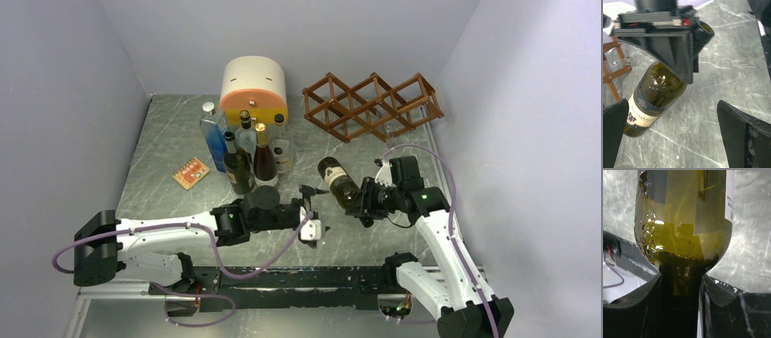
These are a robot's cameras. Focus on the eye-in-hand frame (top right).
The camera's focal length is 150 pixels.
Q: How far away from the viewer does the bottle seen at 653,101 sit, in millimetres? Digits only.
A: 256
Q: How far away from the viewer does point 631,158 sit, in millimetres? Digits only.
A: 427
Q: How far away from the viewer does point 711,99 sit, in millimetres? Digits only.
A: 373
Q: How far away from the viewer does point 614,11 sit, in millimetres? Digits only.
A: 217
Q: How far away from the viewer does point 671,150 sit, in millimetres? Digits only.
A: 372
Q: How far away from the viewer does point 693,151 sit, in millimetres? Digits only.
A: 344
